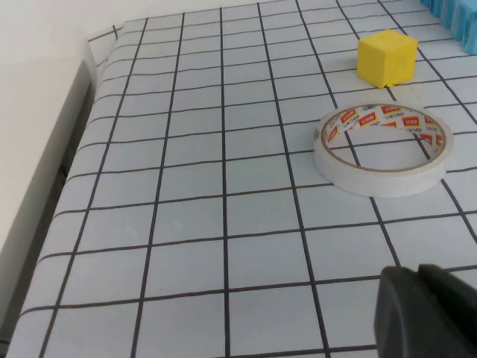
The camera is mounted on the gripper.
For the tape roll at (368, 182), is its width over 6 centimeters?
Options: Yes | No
Yes
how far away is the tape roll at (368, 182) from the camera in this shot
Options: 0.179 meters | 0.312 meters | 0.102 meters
0.312 meters
